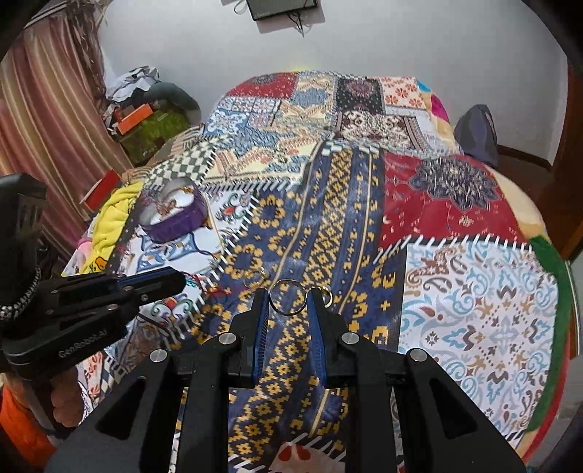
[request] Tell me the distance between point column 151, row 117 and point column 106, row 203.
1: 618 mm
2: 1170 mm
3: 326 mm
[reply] 2
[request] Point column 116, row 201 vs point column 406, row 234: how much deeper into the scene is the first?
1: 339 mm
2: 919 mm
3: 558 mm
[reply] 1
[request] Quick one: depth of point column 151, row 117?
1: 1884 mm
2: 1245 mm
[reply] 2
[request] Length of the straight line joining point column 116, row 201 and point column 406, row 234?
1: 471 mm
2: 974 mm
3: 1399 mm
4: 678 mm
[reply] 4
